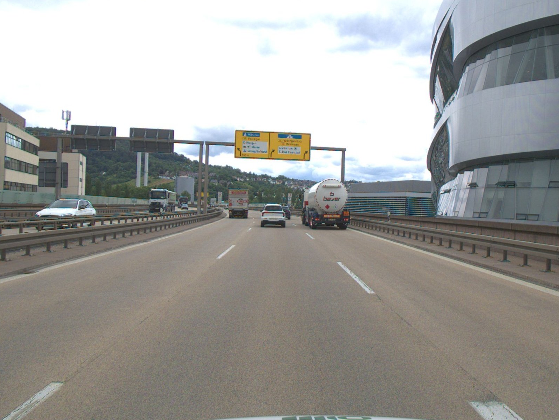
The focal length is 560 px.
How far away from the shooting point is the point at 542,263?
15.0 meters

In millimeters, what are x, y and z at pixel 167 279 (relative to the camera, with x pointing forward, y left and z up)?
(12112, 2381, -1401)

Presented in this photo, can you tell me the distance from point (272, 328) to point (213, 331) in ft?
2.52

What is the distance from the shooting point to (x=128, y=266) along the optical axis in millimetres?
14417

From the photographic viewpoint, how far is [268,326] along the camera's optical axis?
24.6 ft

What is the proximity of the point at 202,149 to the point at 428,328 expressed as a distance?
176 feet

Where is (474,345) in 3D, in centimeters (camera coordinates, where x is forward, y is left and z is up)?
(645, -225, -149)

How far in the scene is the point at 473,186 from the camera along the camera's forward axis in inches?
2816

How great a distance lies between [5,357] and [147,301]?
11.1ft

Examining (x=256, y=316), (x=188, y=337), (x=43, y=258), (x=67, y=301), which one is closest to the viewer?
(x=188, y=337)

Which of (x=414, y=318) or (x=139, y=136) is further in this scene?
(x=139, y=136)

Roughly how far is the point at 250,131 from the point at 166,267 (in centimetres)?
4628

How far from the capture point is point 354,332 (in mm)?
7166

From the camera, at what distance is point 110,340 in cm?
664

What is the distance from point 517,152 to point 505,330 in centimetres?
6265

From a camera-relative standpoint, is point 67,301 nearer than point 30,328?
No

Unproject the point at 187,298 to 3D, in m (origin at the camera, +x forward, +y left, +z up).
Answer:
(9.54, 1.55, -1.42)

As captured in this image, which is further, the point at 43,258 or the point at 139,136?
the point at 139,136

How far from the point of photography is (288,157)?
2353 inches

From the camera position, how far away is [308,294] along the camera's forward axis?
10.3 m

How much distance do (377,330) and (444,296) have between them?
321 centimetres

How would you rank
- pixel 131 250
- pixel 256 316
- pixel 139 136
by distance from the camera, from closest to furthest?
pixel 256 316 → pixel 131 250 → pixel 139 136

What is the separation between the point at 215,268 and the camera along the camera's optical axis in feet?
46.7
